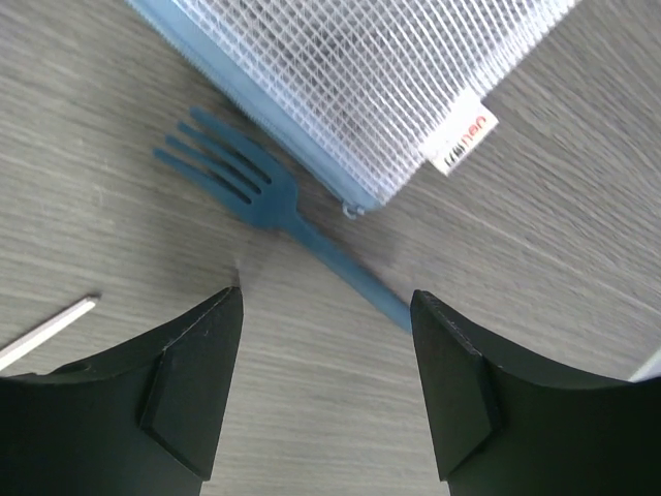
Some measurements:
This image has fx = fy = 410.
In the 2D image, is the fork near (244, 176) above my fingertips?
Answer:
yep
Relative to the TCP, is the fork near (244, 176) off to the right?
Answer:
nope
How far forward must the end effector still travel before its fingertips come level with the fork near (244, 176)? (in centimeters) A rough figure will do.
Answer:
2
